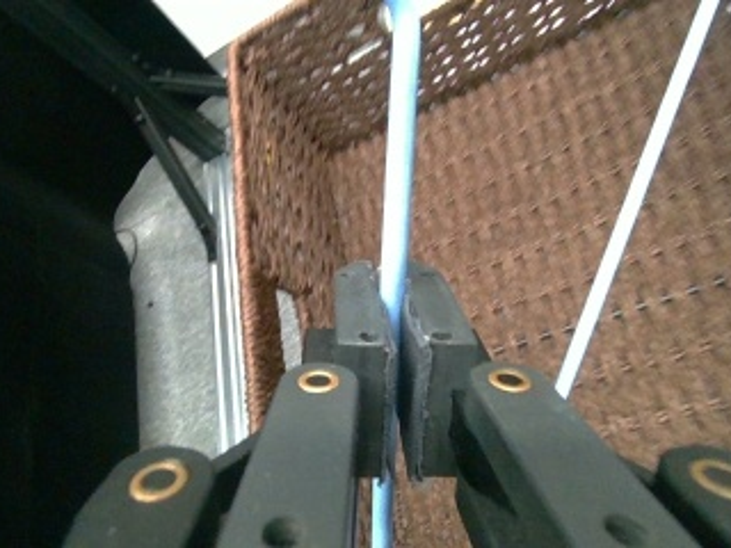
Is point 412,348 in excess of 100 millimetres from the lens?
no
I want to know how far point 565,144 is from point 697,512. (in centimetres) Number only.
28.4
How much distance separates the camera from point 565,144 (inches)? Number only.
12.0
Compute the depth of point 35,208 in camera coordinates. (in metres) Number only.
1.109
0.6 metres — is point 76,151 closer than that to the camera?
no
